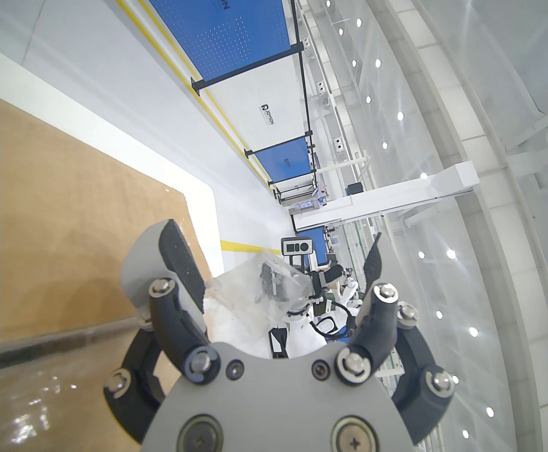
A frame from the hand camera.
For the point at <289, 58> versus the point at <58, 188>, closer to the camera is the point at <58, 188>.
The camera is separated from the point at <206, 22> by 1.57 metres.
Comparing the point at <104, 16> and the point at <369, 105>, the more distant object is the point at <369, 105>.
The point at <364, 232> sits 7.14 metres from the camera.
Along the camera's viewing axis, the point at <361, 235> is 6.92 metres out.
